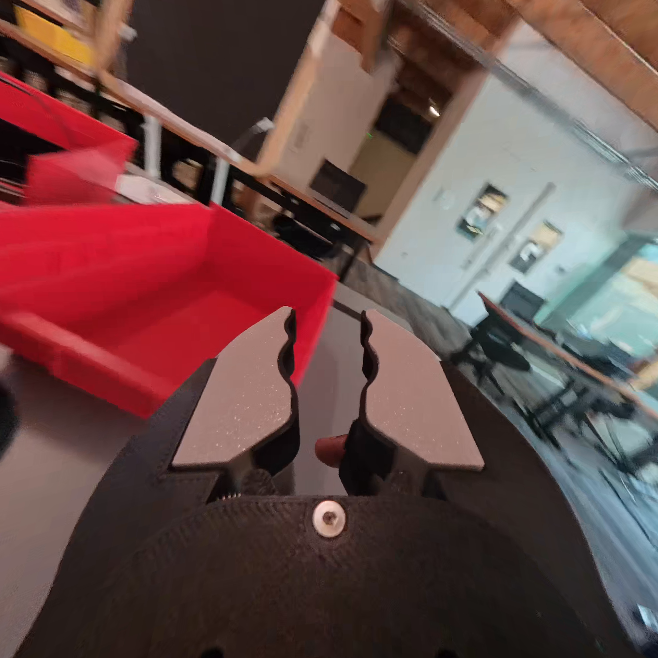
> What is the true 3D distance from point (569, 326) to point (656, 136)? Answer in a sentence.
I'd say 8.9ft.
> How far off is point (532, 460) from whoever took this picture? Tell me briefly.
0.2ft from the camera.
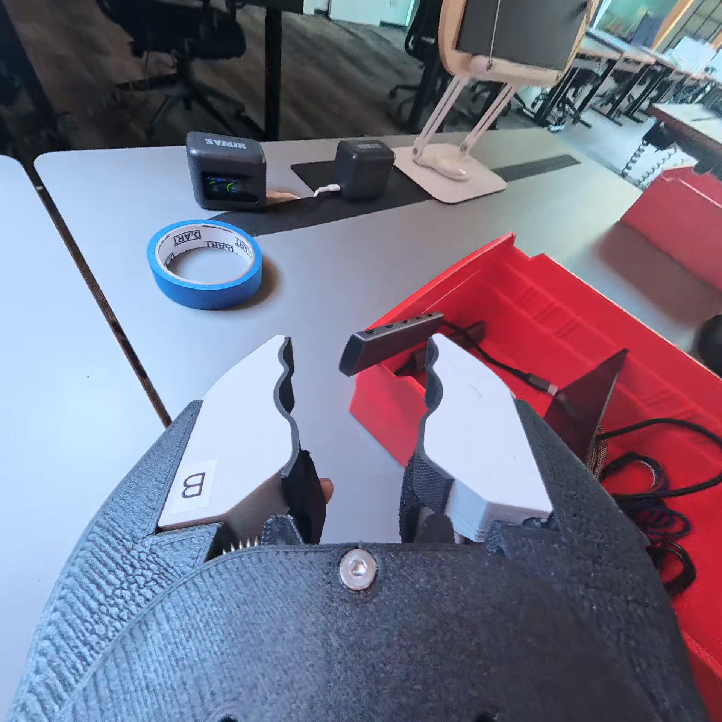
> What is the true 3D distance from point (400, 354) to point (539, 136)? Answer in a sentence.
I'd say 3.3ft.
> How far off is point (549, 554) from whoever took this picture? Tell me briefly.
0.2ft from the camera.
